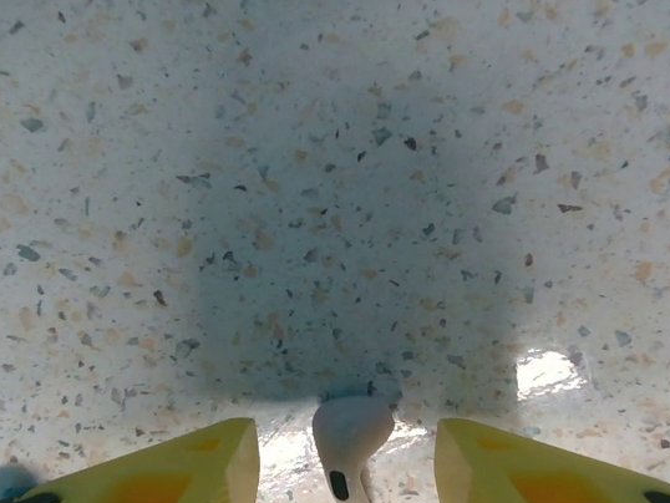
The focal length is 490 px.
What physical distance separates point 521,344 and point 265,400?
5.4cm

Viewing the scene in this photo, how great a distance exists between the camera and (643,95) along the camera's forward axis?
8.6cm

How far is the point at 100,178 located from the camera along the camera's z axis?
0.321 feet

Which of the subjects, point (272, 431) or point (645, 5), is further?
point (272, 431)

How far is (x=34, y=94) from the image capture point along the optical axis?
0.313 feet

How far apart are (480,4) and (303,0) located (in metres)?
0.031

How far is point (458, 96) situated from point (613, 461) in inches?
3.21

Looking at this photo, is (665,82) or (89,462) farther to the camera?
(89,462)

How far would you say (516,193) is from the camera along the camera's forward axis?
9.1 centimetres

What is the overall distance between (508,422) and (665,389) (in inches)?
1.25

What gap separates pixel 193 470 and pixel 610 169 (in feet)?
0.287

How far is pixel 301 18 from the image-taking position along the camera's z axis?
88mm

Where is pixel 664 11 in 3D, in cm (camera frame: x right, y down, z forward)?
(5.6, -4.1, 8.3)

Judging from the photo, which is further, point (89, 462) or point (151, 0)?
point (89, 462)

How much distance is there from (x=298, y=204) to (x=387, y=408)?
45mm

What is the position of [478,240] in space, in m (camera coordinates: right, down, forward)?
(0.028, -0.002, 0.094)

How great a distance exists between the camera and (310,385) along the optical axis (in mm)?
103

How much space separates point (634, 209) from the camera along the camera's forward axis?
0.090 meters

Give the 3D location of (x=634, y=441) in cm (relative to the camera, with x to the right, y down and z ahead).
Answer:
(6.2, 3.9, 9.9)

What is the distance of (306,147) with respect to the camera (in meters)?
0.093

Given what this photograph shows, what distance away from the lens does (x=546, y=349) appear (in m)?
0.097
